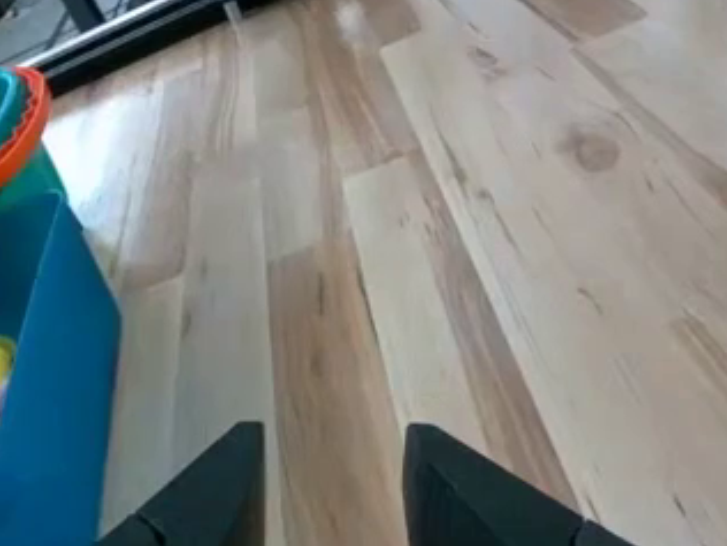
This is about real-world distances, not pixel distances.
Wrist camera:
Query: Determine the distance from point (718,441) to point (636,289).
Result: Around 68 mm, point to point.
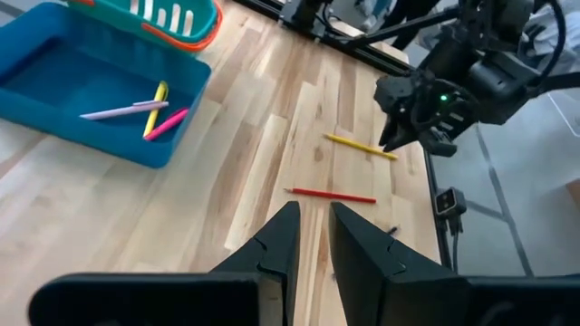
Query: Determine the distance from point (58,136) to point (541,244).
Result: Around 2955 mm, point to point.
